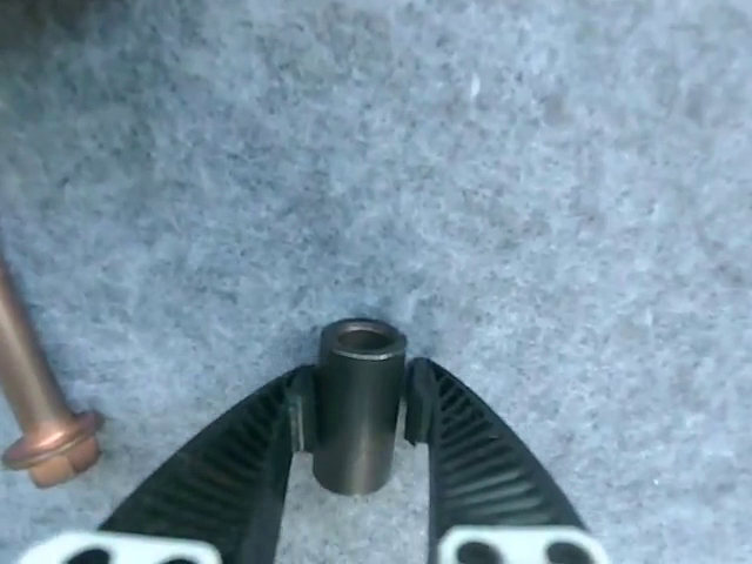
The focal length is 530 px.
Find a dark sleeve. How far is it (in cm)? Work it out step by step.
Location: (358, 415)
Edges: (343, 494), (368, 318)
Size in pixels = sqrt((368 - 343)^2 + (494 - 318)^2) = 178 px
True size ≈ 3.8 cm
Distance from the camera = focal length * true size / size in pixels = 530 * 3.8 / 178 = 11.3 cm
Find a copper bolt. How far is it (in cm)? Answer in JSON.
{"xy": [27, 371], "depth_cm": 11.1}
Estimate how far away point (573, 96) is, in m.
0.100
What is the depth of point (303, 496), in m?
0.132
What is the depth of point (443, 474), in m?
0.088
